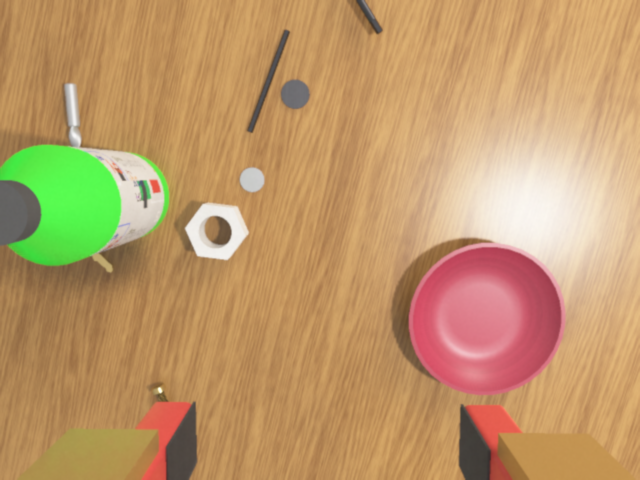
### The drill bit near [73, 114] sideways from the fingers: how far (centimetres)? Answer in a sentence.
Measured sideways from the fingers, the position of the drill bit near [73, 114] is 18.8 cm to the left.

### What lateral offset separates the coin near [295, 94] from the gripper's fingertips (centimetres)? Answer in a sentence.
The sideways correction needed to align the end effector with the coin near [295, 94] is 2.5 cm to the left.

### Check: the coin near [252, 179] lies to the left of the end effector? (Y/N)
Y

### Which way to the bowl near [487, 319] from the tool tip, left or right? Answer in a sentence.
For alignment with the bowl near [487, 319], the direction of travel is right.

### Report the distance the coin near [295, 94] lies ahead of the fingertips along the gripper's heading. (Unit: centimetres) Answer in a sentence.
Only counting the approach direction, the coin near [295, 94] is forward of the fingertip plane by 25.8 cm.

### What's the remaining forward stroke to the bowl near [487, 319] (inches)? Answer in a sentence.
The along-axis distance from the fingertips to the bowl near [487, 319] works out to 10.3 in.

